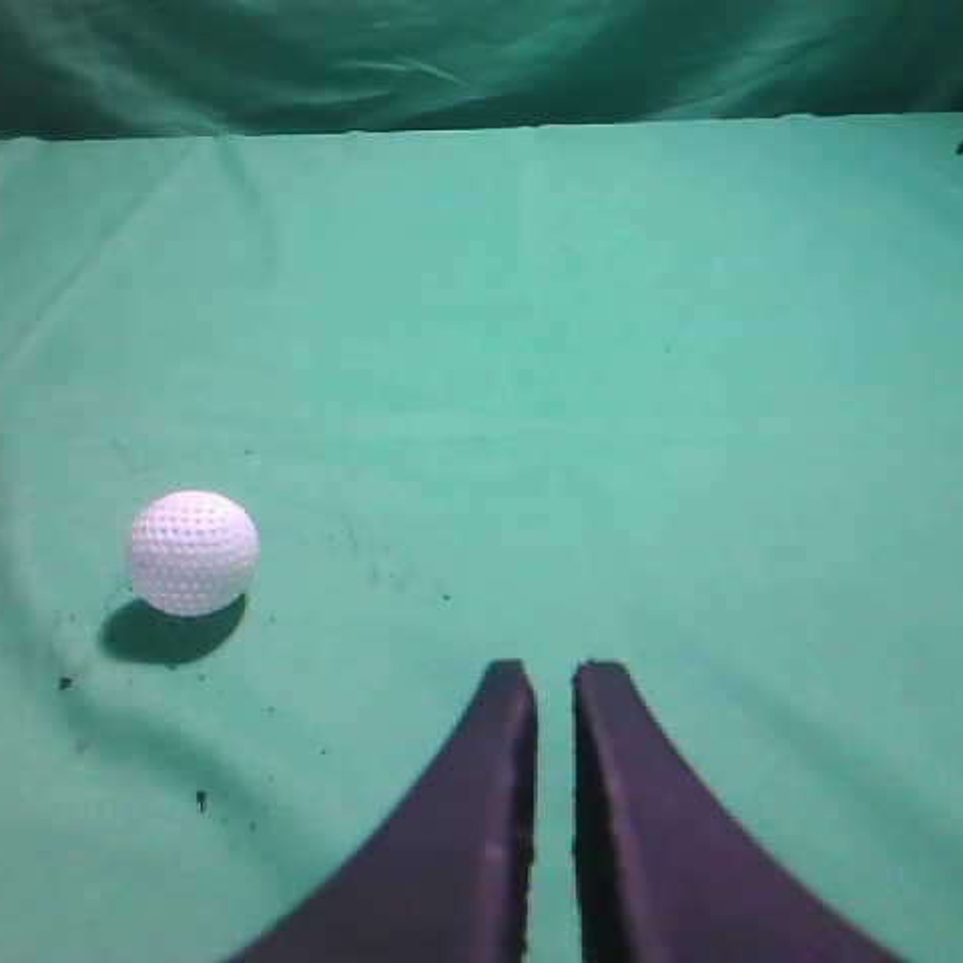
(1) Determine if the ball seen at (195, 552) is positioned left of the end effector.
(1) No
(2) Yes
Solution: 2
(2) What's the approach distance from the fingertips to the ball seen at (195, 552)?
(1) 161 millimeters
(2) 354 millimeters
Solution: 1
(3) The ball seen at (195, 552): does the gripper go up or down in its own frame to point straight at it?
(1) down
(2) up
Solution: 1
